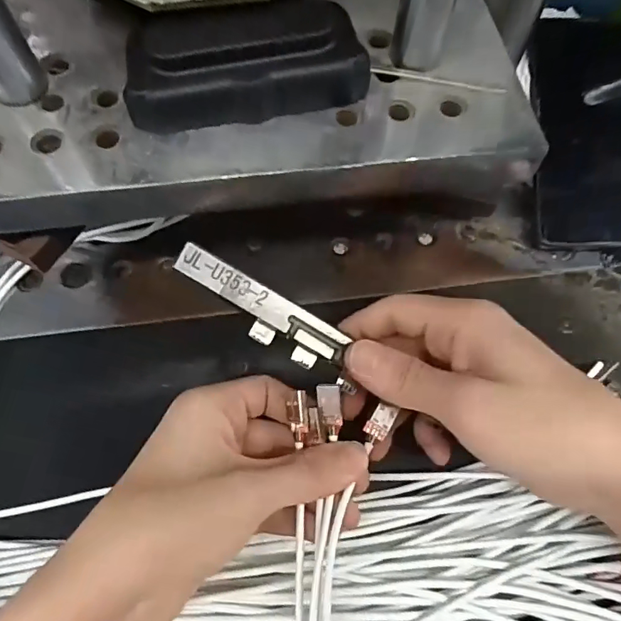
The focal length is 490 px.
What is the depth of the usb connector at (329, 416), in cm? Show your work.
Endpoints: (327, 384), (332, 441)
Actual span ≈ 2.9 cm
Span in pixels = √((332 - 327)² + (441 - 384)²) = 57 px
Distance = focal length · actual span / span in pixels = 490 · 2.9 / 57 = 24.9 cm
